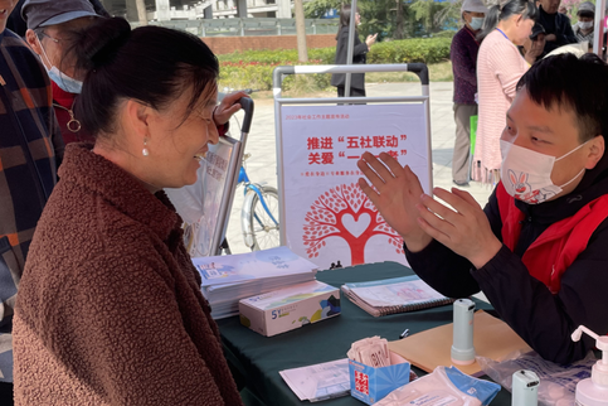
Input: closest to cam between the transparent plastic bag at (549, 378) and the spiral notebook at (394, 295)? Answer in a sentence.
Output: Of the transparent plastic bag at (549, 378) and the spiral notebook at (394, 295), the one in front from the camera's view is the transparent plastic bag.
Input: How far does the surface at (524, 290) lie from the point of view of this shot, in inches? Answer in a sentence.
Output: In this image, the depth of the surface at (524, 290) is roughly 62.4 inches.
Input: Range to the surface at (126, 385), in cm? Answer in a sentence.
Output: Along the camera's viewing axis, the surface at (126, 385) is 135.5 centimeters out.
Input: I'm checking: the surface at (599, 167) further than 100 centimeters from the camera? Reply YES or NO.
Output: YES.
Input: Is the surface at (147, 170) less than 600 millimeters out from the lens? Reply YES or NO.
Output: NO.
